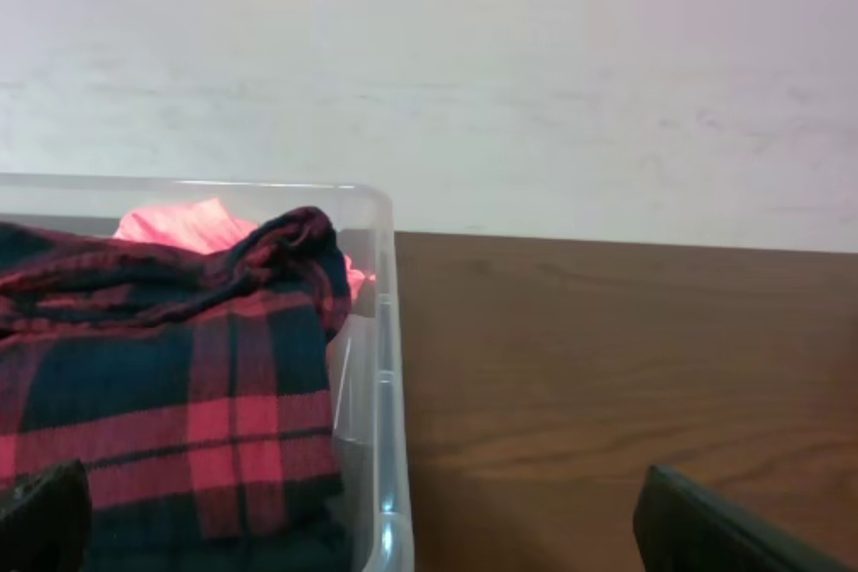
If the gripper moves 1 centimetre in the direction it points, is it still short of the container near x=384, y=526, or not?
Answer: yes
Seen from my wrist camera, is the container above or below my line, and how far? Use a full sentence.
Answer: In the tool frame, the up-or-down offset from the tool line to the container is 3.1 centimetres down.
What lateral offset do the fingertips have to make up to be aligned with the pink cloth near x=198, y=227? Use a full sentence.
Answer: Laterally, the pink cloth lies away from the gripper tips by 9.6 centimetres to the left.
Estimate how far the container sits to the left or right of the gripper tips. Use a full sentence.
Answer: The TCP must translate sideways to align with the container, by 0.5 centimetres to the right.
Would the plaid shirt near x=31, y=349 remain out ahead of the end effector after it moves 6 centimetres forward?
Answer: yes
how far ahead of the gripper tips is the pink cloth along its axis
Use a full sentence.
Answer: To be level with the pink cloth, the gripper must still advance 23.7 centimetres.
